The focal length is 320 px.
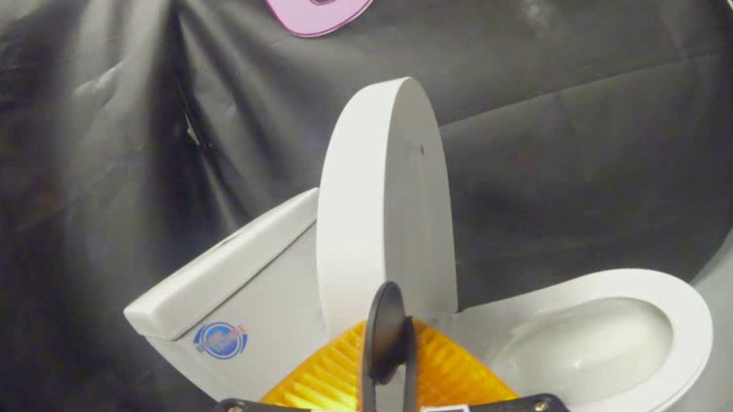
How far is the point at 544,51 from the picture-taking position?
415mm

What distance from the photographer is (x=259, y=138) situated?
2.081ft

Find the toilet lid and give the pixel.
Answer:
(386,206)

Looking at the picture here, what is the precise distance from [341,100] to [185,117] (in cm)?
35.8

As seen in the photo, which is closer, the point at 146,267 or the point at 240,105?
the point at 146,267

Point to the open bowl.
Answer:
(595, 346)

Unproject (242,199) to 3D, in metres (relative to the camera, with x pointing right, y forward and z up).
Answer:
(-0.254, 0.625, 0.014)

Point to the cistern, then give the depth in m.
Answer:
(225, 278), 0.256 m

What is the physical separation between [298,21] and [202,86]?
0.27 meters

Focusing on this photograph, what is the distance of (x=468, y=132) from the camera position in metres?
0.52

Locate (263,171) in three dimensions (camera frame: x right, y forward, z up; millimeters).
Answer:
(-213, 636, 81)

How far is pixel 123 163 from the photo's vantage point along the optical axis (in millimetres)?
475

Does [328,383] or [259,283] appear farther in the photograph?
[259,283]

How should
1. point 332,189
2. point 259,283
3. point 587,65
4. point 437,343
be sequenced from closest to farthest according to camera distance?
point 437,343 < point 332,189 < point 259,283 < point 587,65

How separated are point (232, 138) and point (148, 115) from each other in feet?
0.65

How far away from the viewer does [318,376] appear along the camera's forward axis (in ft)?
0.31

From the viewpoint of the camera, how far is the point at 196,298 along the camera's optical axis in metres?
0.23

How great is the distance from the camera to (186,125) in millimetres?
606

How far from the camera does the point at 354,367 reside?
0.330 ft

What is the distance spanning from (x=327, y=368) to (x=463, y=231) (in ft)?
1.78
